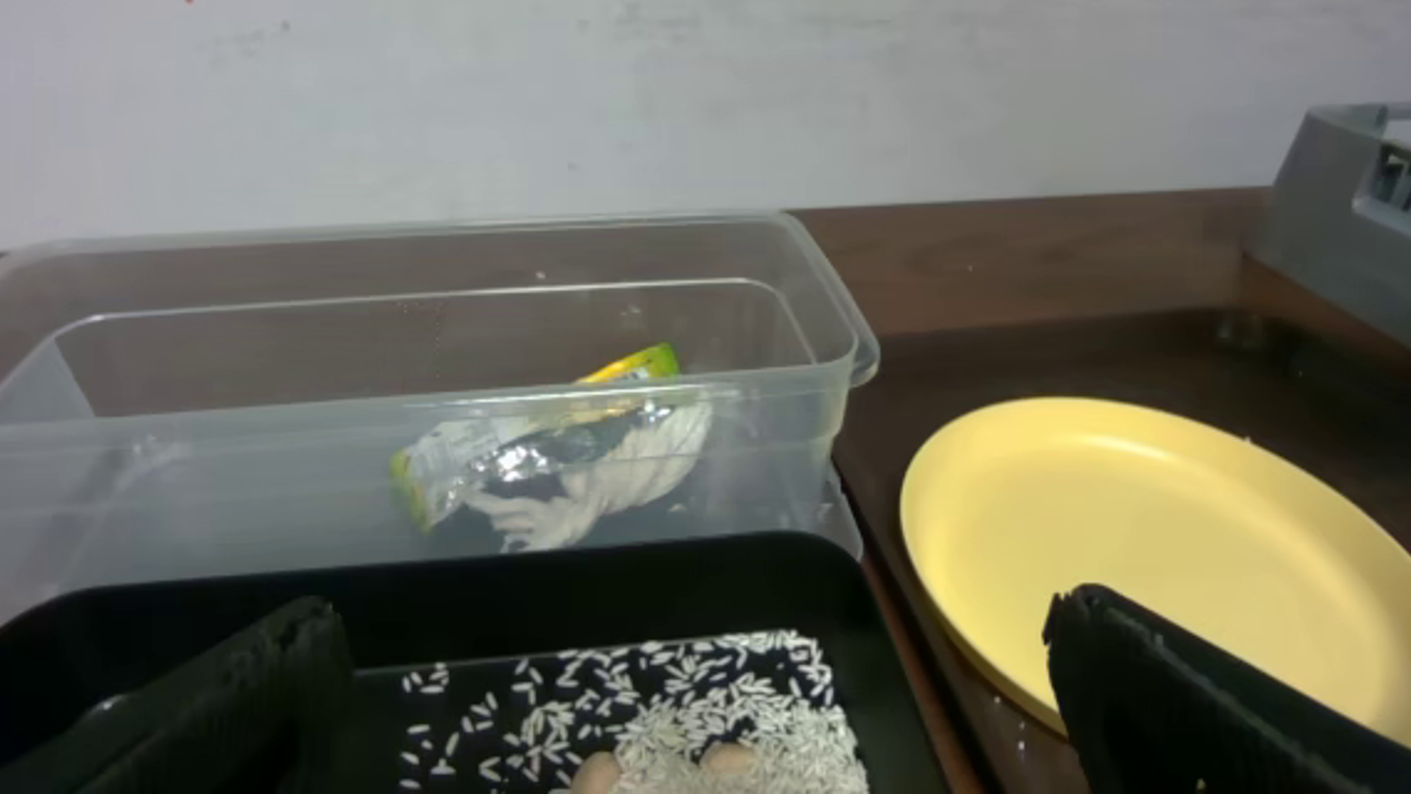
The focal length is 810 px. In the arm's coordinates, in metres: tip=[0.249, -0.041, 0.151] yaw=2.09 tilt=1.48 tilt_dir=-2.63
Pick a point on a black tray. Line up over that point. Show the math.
Black tray: at (479, 611)
Going straight down, the gripper lands: below the image
Gap right in the image ≈ -0.063 m
Gap up in the image ≈ 0.117 m
Image right, in the arm's axes = (cos(yaw), sin(yaw)) = (cos(2.09), sin(2.09)) = (-0.496, 0.868)
Image up, in the arm's axes = (-sin(yaw), cos(yaw)) = (-0.868, -0.496)
Move = gap right × image right + gap up × image up = -0.063 × (-0.496, 0.868) + 0.117 × (-0.868, -0.496) = (-0.070, -0.113) m
Goal = tip + move = (0.249, -0.041) + (-0.070, -0.113) = (0.179, -0.154) m
Distance to move = √((-0.070)² + (-0.113)²) = 0.133 m
Lined up already (within 0.02 m)? 0.133 ≥ 0.02, so no
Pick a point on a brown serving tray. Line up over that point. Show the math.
Brown serving tray: at (1218, 368)
Going straight down, the gripper lands: below the image
Gap right in the image ≈ 0.291 m
Gap up in the image ≈ 0.300 m
Image right, in the arm's axes = (cos(yaw), sin(yaw)) = (cos(2.09), sin(2.09)) = (-0.496, 0.868)
Image up, in the arm's axes = (-sin(yaw), cos(yaw)) = (-0.868, -0.496)
Move = gap right × image right + gap up × image up = 0.291 × (-0.496, 0.868) + 0.300 × (-0.868, -0.496) = (-0.405, 0.104) m
Goal = tip + move = (0.249, -0.041) + (-0.405, 0.104) = (-0.156, 0.063) m
Distance to move = √((-0.405)² + 0.104²) = 0.418 m
Lined up already (within 0.02 m)? 0.418 ≥ 0.02, so no
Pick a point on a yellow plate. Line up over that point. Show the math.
Yellow plate: at (1065, 492)
Going straight down, the gripper lands: below the image
Gap right in the image ≈ 0.167 m
Gap up in the image ≈ 0.200 m
Image right, in the arm's axes = (cos(yaw), sin(yaw)) = (cos(2.09), sin(2.09)) = (-0.496, 0.868)
Image up, in the arm's axes = (-sin(yaw), cos(yaw)) = (-0.868, -0.496)
Move = gap right × image right + gap up × image up = 0.167 × (-0.496, 0.868) + 0.200 × (-0.868, -0.496) = (-0.256, 0.046) m
Goal = tip + move = (0.249, -0.041) + (-0.256, 0.046) = (-0.007, 0.005) m
Distance to move = √((-0.256)² + 0.046²) = 0.260 m
Lined up already (within 0.02 m)? 0.260 ≥ 0.02, so no
